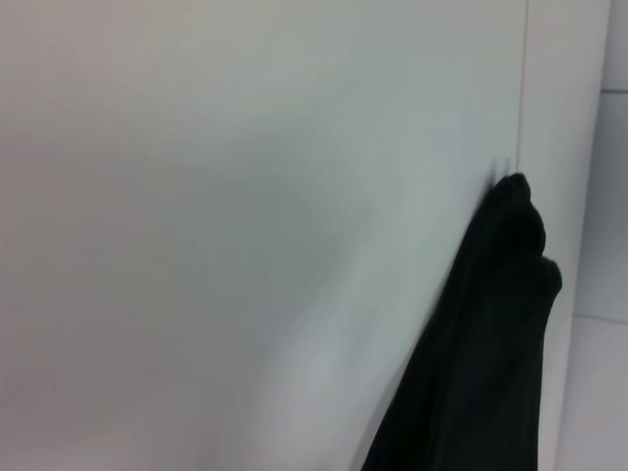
Does pixel (315, 213) fall at a range of less than 0.2 metres from the camera? (yes/no)
=> yes
Not the pixel distance, the real one: how far is pixel (315, 213) from pixel (503, 133)? I need it in meters.
=> 0.230 metres
camera to pixel (426, 165) distance pls
I need it in meters.
=> 0.234 metres
